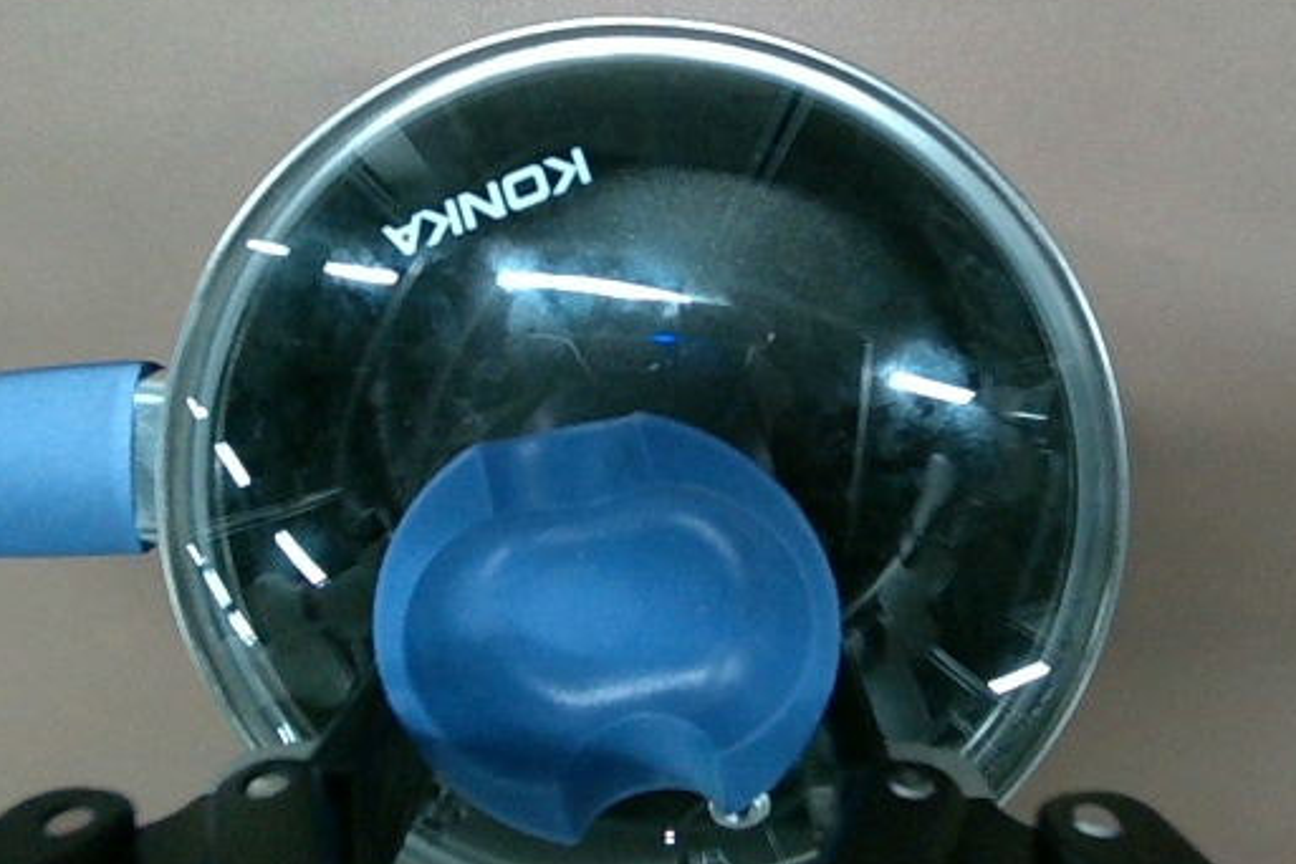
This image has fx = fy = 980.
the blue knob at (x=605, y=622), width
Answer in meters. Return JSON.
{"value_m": 0.059}
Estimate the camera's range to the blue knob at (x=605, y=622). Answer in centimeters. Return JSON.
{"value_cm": 12.2}
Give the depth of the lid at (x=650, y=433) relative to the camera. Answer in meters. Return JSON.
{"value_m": 0.132}
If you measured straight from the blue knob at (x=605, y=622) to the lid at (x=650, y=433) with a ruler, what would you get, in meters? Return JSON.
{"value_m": 0.025}
